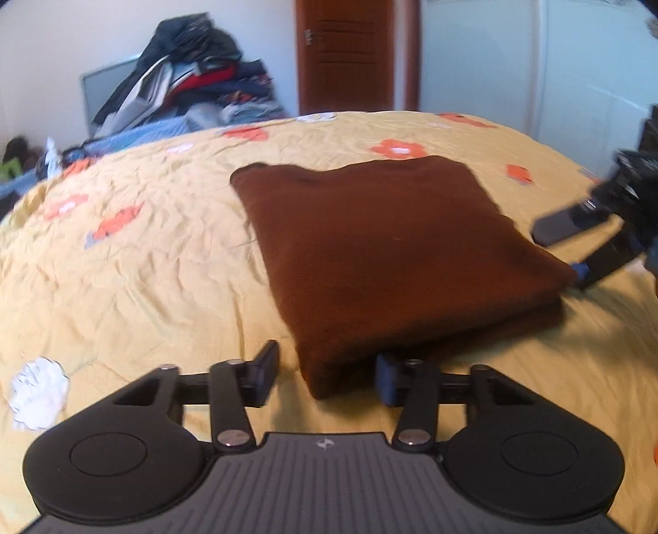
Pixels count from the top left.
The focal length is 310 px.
Calculate the distance from the point at (306, 12) to the brown knitted garment at (386, 250). Round it.
Answer: ~266 cm
Where along the depth axis is the brown knitted garment at (386, 250), counting from the camera? Round it.
Answer: ~18 cm
How much larger is the depth of the brown door at (345, 53) than that of the yellow flowered bedspread at (135, 254)? Round it.
Answer: ~189 cm
Depth of the point at (163, 301) from the viewer? Round it.
Answer: ~21 cm
What's the distance from my viewpoint to the point at (306, 12)? Round it.
Answer: ~181 cm
